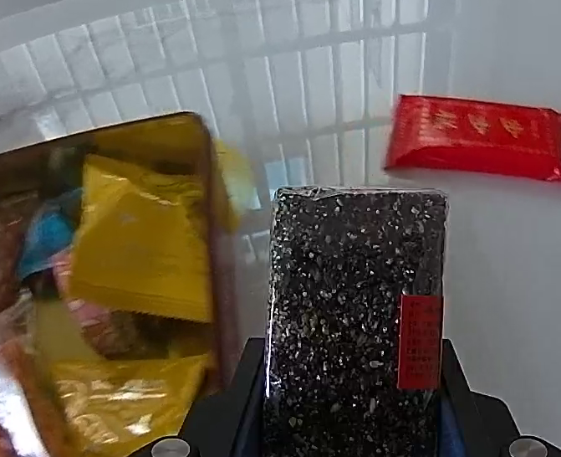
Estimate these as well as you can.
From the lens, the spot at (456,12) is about thirty-eight centimetres away.
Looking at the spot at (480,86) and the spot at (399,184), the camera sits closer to the spot at (399,184).
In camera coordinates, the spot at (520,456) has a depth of seven centimetres.
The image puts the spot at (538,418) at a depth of nineteen centimetres.
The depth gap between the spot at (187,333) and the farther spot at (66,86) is fifteen centimetres.
